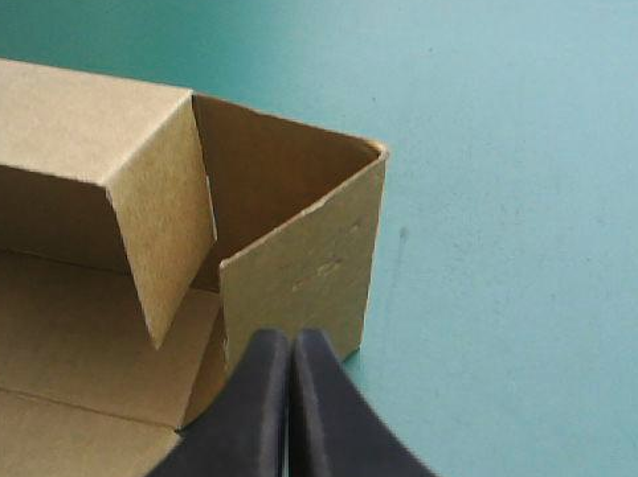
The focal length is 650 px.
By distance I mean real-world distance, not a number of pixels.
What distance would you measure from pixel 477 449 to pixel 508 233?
0.167 metres

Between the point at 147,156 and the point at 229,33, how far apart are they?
1.130ft

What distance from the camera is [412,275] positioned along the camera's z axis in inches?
18.87

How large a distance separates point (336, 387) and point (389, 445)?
15 mm

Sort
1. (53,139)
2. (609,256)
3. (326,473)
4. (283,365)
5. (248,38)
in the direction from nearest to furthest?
(326,473) < (283,365) < (53,139) < (609,256) < (248,38)

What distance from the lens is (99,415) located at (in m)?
0.405

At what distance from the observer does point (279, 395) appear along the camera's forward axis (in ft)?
0.316

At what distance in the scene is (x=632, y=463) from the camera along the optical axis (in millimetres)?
414

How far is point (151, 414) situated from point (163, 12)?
41.5 cm

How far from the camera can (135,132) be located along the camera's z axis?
318 millimetres

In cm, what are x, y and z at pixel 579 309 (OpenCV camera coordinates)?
(17.9, 4.9, 47.0)

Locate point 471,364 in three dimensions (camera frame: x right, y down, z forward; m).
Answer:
(0.100, 0.082, 0.444)

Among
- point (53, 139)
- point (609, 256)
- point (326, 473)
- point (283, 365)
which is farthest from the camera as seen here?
point (609, 256)

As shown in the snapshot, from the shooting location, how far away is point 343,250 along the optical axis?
1.121ft

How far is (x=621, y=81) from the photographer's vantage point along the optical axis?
602 mm

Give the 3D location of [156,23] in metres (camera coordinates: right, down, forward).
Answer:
(-0.161, -0.215, 0.635)

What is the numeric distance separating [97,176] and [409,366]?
0.243 metres

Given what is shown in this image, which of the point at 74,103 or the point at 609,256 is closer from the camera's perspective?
the point at 74,103

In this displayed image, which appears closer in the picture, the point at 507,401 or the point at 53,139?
the point at 53,139

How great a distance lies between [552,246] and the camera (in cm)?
49.8

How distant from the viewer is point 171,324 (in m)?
0.442

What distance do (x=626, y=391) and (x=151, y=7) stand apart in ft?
1.765

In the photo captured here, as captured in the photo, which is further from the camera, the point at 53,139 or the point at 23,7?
the point at 23,7
